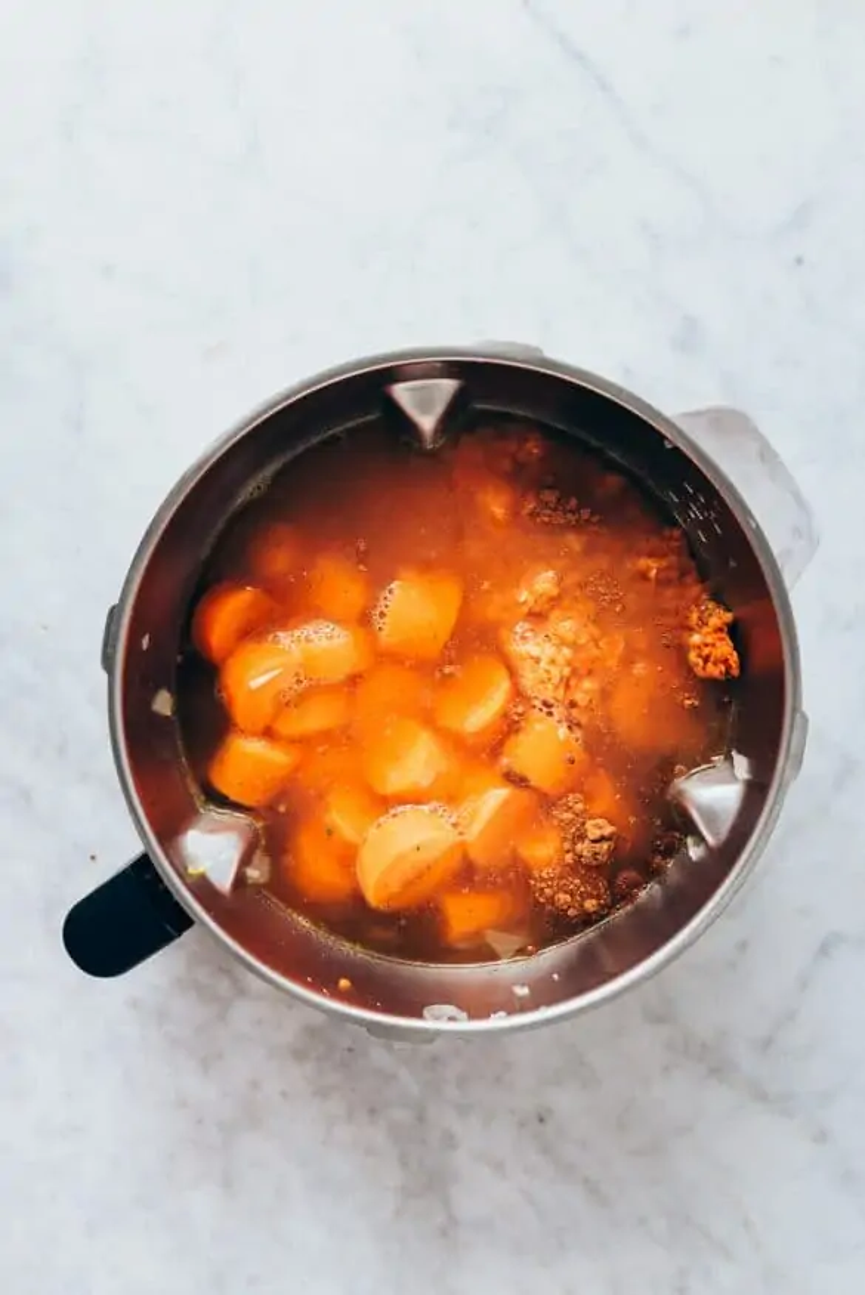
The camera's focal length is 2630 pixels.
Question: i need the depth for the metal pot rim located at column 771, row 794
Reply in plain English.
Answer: The picture puts the metal pot rim located at column 771, row 794 at a depth of 75.4 cm.

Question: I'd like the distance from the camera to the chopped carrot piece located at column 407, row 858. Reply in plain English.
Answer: The chopped carrot piece located at column 407, row 858 appears at a camera distance of 78.2 cm.

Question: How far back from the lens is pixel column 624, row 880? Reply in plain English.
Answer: The z-distance from the camera to pixel column 624, row 880 is 80.1 cm.

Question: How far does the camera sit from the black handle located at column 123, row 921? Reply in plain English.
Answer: The camera sees the black handle located at column 123, row 921 at a depth of 76.0 cm.

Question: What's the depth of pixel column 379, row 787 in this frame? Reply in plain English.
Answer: Pixel column 379, row 787 sits 79.0 cm from the camera.

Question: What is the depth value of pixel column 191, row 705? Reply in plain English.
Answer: By my estimate, pixel column 191, row 705 is 80.3 cm from the camera.

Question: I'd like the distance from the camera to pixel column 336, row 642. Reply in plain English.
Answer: Pixel column 336, row 642 is at a depth of 78.9 cm.

